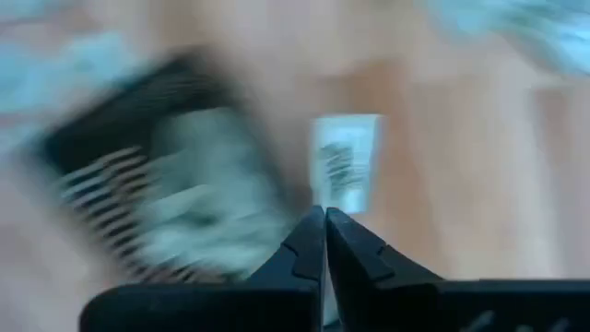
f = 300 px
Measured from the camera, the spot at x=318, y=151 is 7in away.
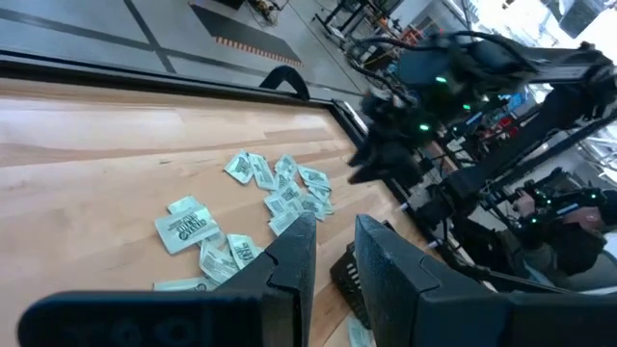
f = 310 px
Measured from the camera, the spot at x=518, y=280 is 26in away.
